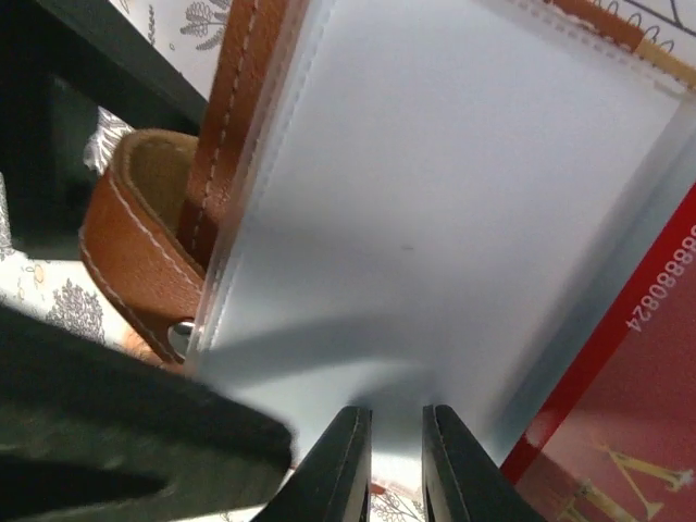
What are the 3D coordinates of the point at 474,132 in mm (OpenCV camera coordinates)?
(20, -20, 71)

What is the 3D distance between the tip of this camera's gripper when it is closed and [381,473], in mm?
12

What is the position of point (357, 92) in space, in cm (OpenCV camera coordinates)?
(0.2, -2.5, 7.0)

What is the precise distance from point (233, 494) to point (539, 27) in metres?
0.081

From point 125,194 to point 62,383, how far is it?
0.036 meters

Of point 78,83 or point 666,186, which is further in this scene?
point 78,83

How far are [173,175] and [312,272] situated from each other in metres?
0.029

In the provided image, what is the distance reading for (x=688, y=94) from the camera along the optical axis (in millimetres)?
71

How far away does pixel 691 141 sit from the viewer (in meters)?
0.070

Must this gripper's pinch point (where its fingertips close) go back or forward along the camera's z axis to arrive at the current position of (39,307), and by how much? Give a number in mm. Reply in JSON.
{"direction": "forward", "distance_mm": 153}

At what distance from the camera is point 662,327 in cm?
7.0

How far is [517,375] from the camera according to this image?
88 mm

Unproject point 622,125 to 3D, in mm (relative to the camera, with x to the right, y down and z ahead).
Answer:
(44, -22, 70)

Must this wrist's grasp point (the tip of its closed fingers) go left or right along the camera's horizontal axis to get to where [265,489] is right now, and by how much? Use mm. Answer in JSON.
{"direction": "left", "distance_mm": 23}

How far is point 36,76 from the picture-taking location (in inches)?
3.76

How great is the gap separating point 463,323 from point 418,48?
0.154 ft

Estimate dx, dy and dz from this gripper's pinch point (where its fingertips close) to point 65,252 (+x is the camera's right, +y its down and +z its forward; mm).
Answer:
(-81, -37, 28)

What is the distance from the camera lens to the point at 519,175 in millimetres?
74

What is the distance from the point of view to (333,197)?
0.077 metres

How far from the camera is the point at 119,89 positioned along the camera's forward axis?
9.4 centimetres

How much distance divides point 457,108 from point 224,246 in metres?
0.044

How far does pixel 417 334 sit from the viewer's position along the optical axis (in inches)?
3.37
